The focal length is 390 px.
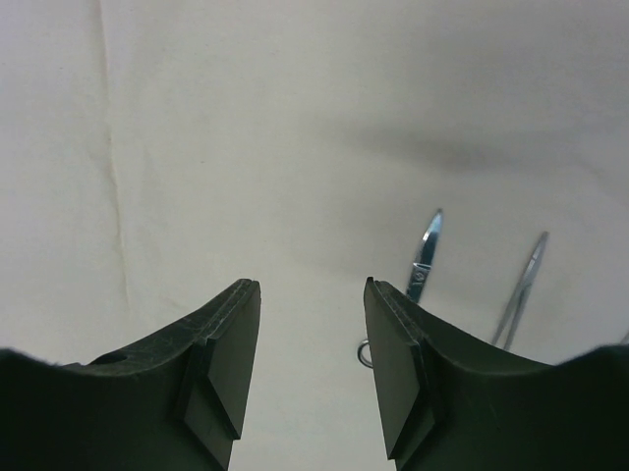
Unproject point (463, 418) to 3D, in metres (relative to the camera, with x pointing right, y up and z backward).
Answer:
(0.021, -0.026, -0.053)

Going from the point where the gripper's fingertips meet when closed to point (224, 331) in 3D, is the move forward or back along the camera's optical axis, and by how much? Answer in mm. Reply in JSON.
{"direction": "back", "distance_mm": 57}

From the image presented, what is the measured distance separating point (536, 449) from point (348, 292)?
229 mm

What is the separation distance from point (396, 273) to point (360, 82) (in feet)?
0.40

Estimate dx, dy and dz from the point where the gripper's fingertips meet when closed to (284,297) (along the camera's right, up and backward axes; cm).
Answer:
(-1.7, -2.7, -13.0)

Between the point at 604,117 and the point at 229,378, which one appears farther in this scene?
the point at 604,117

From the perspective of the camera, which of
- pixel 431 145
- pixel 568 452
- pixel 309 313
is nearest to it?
pixel 568 452

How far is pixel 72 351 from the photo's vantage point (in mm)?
342

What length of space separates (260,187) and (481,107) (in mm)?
135

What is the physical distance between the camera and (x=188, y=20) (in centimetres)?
20.8

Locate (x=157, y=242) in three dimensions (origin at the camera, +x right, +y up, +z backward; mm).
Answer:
(-110, -6, -275)

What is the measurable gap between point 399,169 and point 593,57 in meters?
0.11

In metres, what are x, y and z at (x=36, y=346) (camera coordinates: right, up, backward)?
(-0.250, -0.102, -0.346)

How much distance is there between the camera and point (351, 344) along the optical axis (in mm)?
289

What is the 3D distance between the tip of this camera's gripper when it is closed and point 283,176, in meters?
0.11

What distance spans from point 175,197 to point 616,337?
30.7cm

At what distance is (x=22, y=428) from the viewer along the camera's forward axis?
0.113ft

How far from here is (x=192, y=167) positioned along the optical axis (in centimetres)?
24.6

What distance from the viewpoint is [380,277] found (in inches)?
10.25

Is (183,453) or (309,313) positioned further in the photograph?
(309,313)

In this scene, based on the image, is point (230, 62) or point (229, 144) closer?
point (230, 62)

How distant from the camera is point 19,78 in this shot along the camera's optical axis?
0.780 feet

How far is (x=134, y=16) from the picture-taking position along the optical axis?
8.31 inches

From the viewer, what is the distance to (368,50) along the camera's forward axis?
0.20m

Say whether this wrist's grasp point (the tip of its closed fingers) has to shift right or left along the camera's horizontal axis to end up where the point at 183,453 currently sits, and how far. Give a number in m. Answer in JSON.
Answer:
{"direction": "left", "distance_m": 0.020}

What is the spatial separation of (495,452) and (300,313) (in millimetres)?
237

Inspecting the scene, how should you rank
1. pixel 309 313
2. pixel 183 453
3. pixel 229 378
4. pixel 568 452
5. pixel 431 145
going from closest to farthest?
pixel 568 452, pixel 183 453, pixel 229 378, pixel 431 145, pixel 309 313
